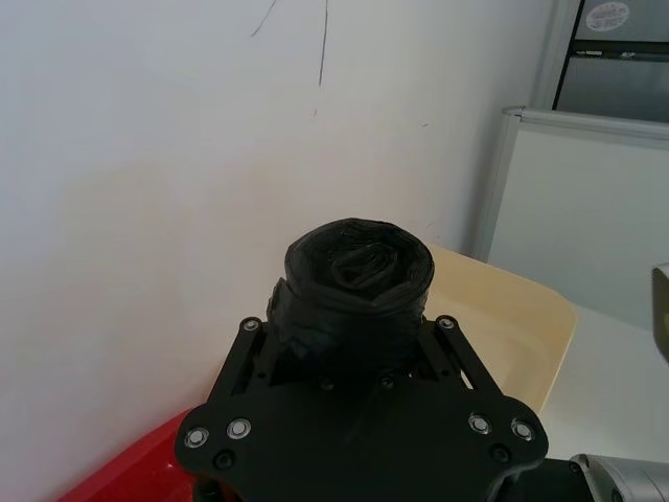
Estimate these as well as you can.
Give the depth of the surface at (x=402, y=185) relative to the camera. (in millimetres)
approximately 543 mm
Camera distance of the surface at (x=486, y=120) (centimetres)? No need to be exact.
approximately 66 cm
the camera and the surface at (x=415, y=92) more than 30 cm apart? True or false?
true
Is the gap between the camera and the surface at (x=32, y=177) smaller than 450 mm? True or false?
true
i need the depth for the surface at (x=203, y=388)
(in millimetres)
approximately 387 mm
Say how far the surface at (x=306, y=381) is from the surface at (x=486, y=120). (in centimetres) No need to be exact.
approximately 64 cm
